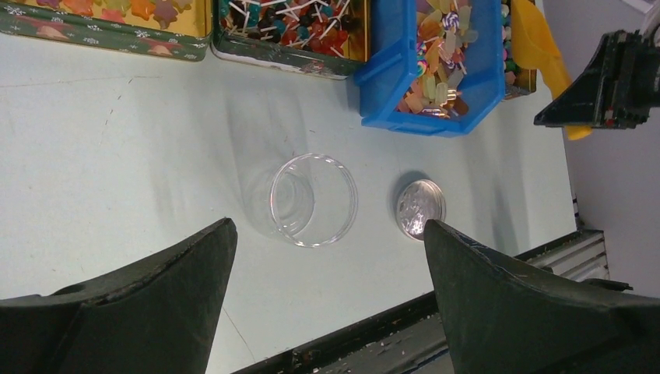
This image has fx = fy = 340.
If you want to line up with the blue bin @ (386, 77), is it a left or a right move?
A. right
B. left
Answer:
A
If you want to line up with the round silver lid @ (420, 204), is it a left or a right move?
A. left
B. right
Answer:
B
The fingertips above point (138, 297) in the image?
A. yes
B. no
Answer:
A
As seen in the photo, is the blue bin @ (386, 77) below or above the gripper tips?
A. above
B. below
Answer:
A
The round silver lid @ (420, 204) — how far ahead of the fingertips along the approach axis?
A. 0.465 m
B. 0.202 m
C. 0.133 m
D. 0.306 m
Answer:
B
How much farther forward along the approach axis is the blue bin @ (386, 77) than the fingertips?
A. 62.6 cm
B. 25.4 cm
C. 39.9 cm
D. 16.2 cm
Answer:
B
